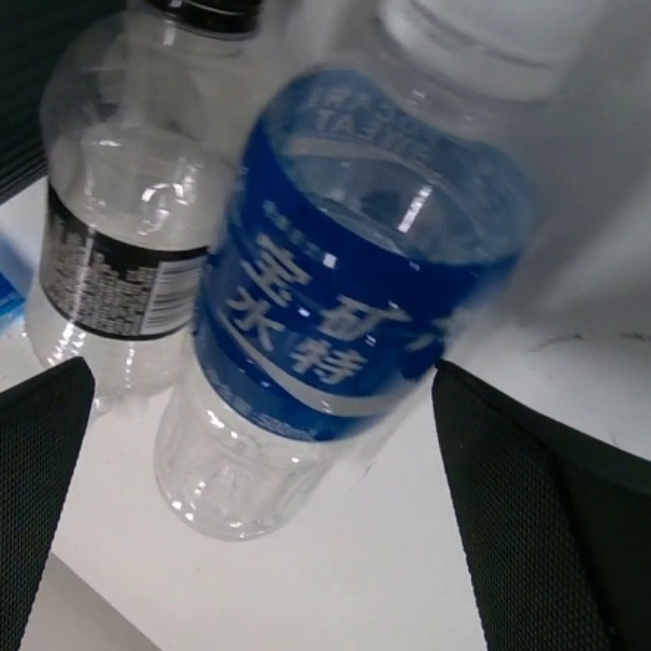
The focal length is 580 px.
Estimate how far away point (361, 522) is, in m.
0.274
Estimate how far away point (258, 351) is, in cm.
12.3
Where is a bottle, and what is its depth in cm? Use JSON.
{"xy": [382, 212], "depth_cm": 9.6}
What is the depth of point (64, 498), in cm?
13.2
